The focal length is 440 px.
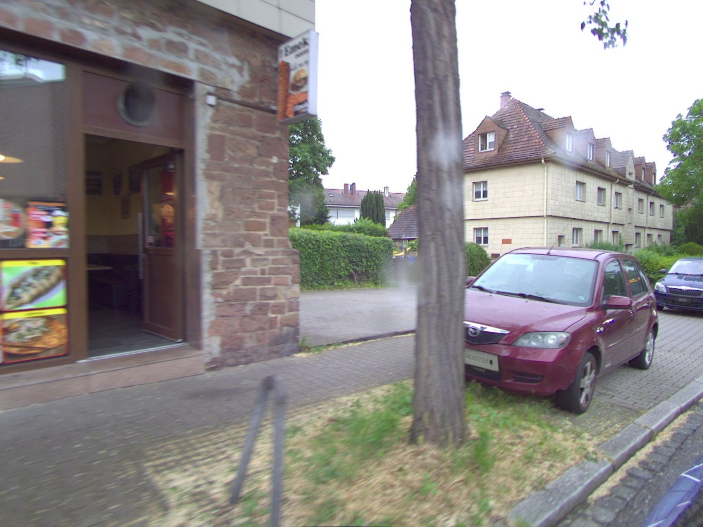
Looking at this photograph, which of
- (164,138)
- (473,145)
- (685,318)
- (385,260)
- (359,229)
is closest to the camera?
(473,145)

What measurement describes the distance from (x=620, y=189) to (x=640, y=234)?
7242 mm

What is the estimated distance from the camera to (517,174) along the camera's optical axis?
2409cm

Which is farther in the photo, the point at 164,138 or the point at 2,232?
the point at 164,138

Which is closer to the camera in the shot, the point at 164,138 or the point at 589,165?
the point at 164,138

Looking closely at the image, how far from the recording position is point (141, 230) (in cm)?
543

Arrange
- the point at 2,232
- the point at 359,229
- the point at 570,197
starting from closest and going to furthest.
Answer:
the point at 2,232, the point at 570,197, the point at 359,229

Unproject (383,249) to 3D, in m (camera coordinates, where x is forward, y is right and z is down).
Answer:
(18.08, 1.32, -0.56)

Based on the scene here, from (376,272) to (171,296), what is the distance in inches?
514

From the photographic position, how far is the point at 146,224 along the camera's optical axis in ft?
18.2

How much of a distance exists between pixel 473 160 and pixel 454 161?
133 mm

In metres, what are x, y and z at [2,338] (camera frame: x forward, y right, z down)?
(3.73, -3.02, 0.63)

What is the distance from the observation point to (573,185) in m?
24.6

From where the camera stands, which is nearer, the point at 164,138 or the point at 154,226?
the point at 164,138

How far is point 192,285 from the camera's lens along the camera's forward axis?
4.84 m

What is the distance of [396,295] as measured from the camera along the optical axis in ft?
45.5

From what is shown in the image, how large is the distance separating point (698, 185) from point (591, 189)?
304 inches

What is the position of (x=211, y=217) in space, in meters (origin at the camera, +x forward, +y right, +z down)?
(4.83, -1.56, -0.50)

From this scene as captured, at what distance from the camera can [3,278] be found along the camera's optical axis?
12.1 feet

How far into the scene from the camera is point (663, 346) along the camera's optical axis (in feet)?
23.9

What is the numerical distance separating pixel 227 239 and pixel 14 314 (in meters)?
2.06

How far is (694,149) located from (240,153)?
862 inches

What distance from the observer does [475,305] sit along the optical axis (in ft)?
14.6
